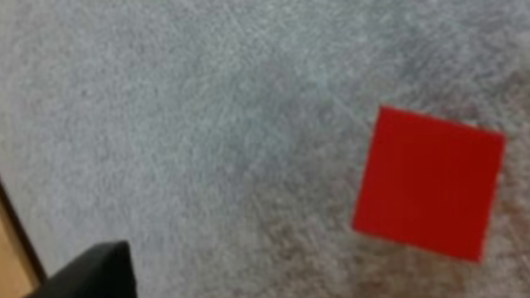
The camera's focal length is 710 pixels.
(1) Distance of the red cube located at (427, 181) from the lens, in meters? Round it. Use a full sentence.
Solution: In this image, the depth of the red cube located at (427, 181) is roughly 0.21 m.
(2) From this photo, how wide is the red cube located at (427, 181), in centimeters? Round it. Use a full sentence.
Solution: The red cube located at (427, 181) has a width of 4 cm.
